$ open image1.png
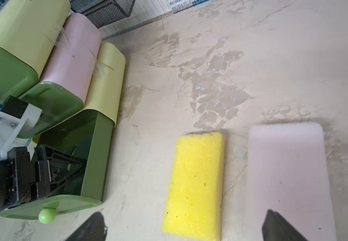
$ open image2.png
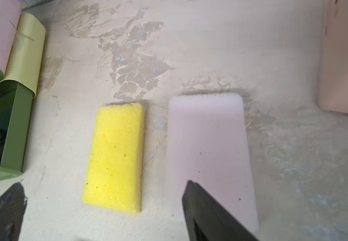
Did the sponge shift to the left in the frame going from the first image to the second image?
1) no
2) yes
2

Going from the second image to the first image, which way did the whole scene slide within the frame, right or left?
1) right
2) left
1

